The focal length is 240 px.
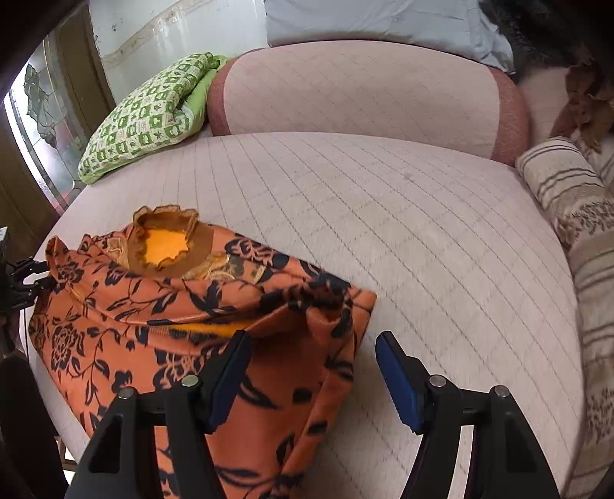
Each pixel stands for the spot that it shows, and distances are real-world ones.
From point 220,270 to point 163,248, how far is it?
95 millimetres

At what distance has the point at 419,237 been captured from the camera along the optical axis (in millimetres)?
227

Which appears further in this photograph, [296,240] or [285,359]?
[296,240]

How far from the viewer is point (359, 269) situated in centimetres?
21.2

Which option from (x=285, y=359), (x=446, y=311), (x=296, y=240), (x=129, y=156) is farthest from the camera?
(x=129, y=156)

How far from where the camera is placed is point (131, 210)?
34.3 cm

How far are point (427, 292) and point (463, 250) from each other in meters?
0.076

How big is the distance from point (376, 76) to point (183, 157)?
1.479 feet

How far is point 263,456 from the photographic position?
10.4 centimetres

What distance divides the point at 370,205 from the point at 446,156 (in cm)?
22.6

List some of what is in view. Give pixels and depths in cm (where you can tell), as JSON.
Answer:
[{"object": "pink bolster", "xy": [365, 96], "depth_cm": 36.0}, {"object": "window", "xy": [42, 123]}]

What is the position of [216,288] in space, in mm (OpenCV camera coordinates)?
(-82, 18, 194)

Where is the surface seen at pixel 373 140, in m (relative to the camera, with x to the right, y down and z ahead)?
(0.116, -0.235, 0.383)

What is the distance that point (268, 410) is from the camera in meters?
0.122

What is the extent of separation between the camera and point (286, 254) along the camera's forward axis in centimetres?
22.0

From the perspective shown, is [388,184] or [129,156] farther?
[129,156]

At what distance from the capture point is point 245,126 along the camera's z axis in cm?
48.2

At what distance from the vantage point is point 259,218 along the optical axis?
272 mm
